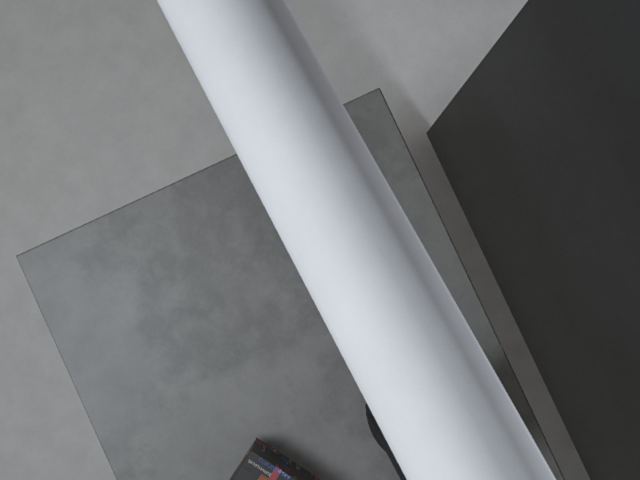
**Question:** How much distance separates the camera from the spot at pixel (258, 179) in inches?
**Answer:** 18.9 inches.

**Question:** Compare the depth of the spot at pixel (391, 278) and the spot at pixel (295, 467). Which is farther?
**Answer:** The spot at pixel (295, 467).

**Question:** What's the depth to the spot at pixel (246, 458) in inches?
**Answer:** 36.0 inches.

**Question:** Which is nearer to the camera, would you say: the spot at pixel (278, 220) or the spot at pixel (601, 447)?
**Answer:** The spot at pixel (278, 220).

**Question:** At what distance from the camera does the spot at pixel (535, 21) appear in inches?
**Answer:** 37.6 inches.

**Question:** how far the spot at pixel (278, 220) from the spot at pixel (391, 278)
Use inches.
**Answer:** 3.2 inches.

**Question:** How far apart, point to point, are the spot at pixel (246, 458) and the spot at pixel (601, 447) in inches?
**Answer:** 38.4 inches.

